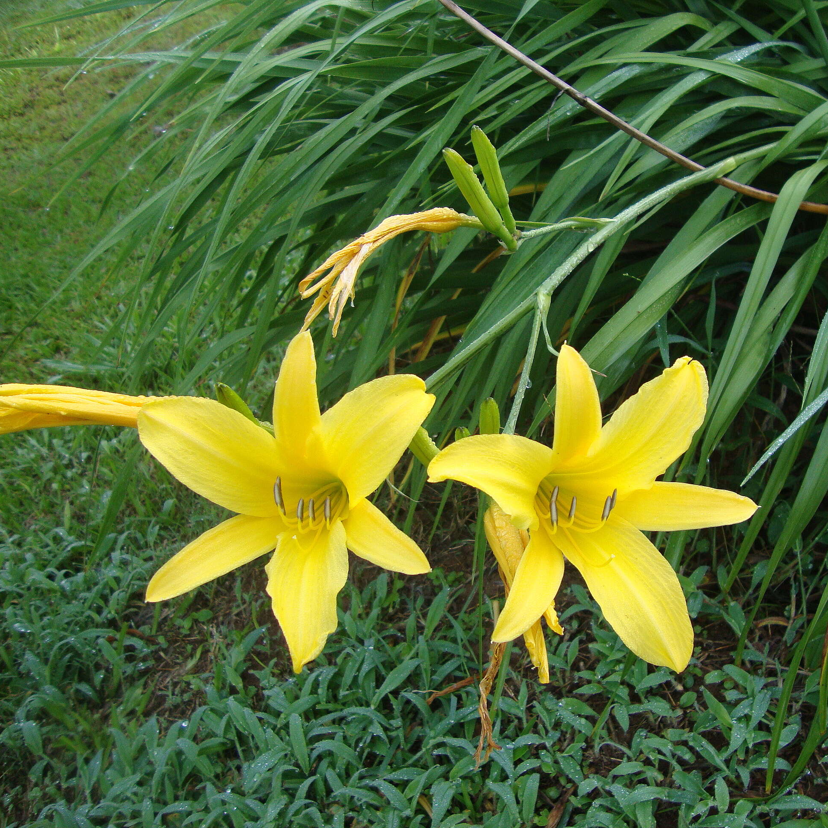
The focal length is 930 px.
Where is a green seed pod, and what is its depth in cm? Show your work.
Location: (492, 174)
Edge pixels: (474, 126), (513, 232)
Span in pixels = √((513 - 474)² + (232 - 126)²) = 113 px
Physical span ≈ 3.9 cm
Distance from the camera = focal length × physical span / span in pixels = 930 × 3.9 / 113 = 32.1 cm
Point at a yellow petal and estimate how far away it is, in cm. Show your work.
Location: (633, 591)
Edge pixels: (590, 532), (686, 664)
Span in pixels = √((686 - 590)² + (664 - 532)²) = 163 px
Physical span ≈ 5.1 cm
Distance from the camera = focal length × physical span / span in pixels = 930 × 5.1 / 163 = 29.1 cm
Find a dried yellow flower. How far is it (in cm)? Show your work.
Location: (360, 250)
Edge pixels: (304, 298), (448, 208)
Span in pixels = √((448 - 304)² + (298 - 208)²) = 170 px
Physical span ≈ 5.7 cm
Distance from the camera = focal length × physical span / span in pixels = 930 × 5.7 / 170 = 31.2 cm
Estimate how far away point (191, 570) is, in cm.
28.7
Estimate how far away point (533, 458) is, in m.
0.287
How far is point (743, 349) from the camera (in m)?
0.436
